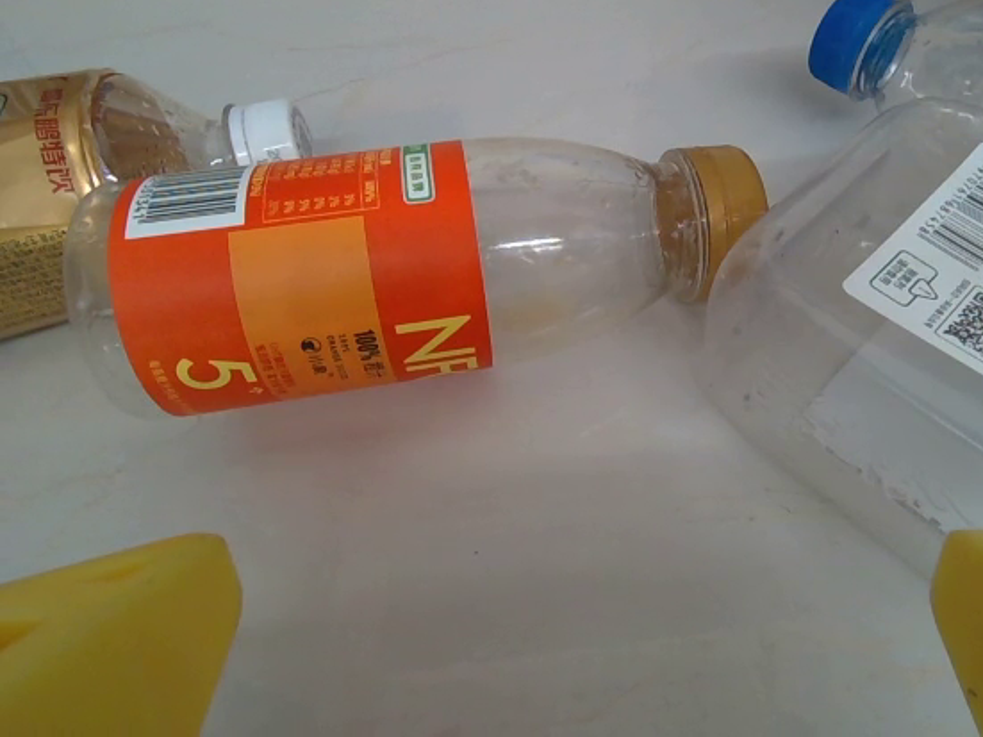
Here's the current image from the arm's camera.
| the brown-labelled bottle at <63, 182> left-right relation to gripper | left |
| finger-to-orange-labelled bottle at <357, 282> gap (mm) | 82 |
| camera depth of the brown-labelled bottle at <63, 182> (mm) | 174 |
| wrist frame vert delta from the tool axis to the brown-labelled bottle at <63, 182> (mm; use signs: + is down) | -25 |
